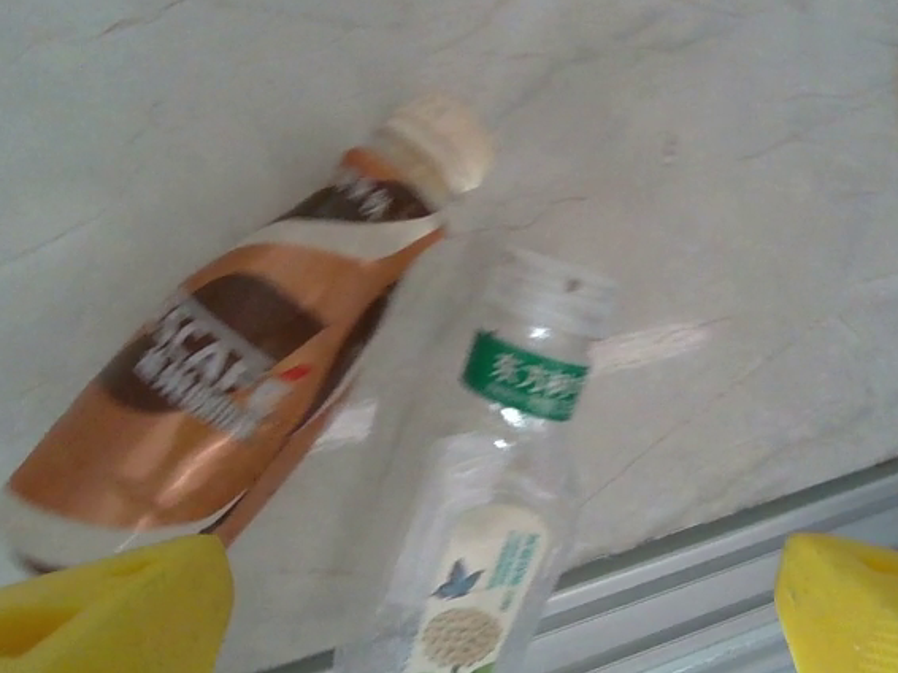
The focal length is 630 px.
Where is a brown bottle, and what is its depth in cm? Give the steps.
Location: (199, 418)
Opposite edges: (185, 282), (334, 411)
Size in pixels = sqrt((334 - 185)^2 + (411 - 282)^2) = 197 px
True size ≈ 5.2 cm
Distance from the camera = focal length * true size / size in pixels = 630 * 5.2 / 197 = 16.6 cm
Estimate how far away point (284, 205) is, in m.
0.20
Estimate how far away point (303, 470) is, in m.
0.22
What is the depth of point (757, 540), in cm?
28.7
